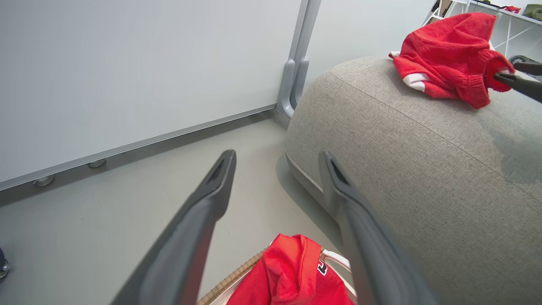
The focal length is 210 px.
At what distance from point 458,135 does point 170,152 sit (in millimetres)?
628

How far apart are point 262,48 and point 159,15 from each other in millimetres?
266

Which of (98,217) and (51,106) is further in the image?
(98,217)

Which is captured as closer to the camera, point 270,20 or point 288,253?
point 288,253

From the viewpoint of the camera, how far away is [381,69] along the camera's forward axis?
14.72 inches

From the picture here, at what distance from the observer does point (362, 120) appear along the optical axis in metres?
0.335

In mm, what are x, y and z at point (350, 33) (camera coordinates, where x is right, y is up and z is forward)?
(298, 424, 769)

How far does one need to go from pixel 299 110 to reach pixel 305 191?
23.8 cm

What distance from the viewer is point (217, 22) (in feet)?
1.437

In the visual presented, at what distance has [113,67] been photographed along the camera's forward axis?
14.34 inches

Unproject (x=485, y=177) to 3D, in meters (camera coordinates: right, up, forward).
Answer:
(0.269, -0.041, 0.247)

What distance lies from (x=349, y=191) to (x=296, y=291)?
0.673 ft

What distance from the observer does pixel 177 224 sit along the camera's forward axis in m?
0.063

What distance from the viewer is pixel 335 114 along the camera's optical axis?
0.365 metres

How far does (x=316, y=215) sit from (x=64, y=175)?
618 millimetres

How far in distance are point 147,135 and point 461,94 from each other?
24.41 inches

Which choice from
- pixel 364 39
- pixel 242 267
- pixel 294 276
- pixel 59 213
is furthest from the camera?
pixel 364 39

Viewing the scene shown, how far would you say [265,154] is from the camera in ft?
2.116

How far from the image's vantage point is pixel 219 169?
0.291 feet

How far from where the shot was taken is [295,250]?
250mm

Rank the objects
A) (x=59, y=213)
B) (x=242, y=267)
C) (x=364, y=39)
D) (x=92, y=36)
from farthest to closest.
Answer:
(x=364, y=39) → (x=59, y=213) → (x=92, y=36) → (x=242, y=267)

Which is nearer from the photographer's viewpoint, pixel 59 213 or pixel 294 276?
pixel 294 276

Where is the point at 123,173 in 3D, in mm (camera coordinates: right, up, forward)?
(-370, -70, 500)
